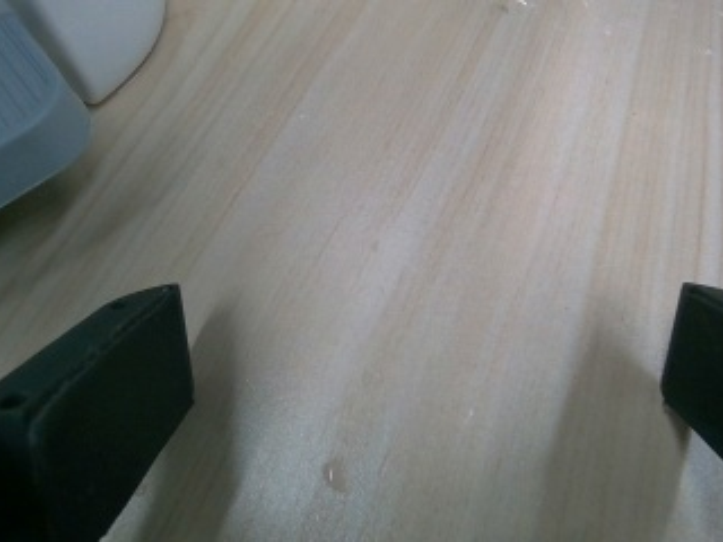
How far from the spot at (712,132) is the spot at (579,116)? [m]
about 0.04 metres

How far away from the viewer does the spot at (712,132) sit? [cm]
about 13 centimetres

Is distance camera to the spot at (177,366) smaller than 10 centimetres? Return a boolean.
true

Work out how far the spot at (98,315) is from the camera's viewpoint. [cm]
about 7 centimetres

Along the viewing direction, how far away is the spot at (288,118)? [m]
about 0.13 metres

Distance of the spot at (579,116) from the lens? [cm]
about 13 centimetres

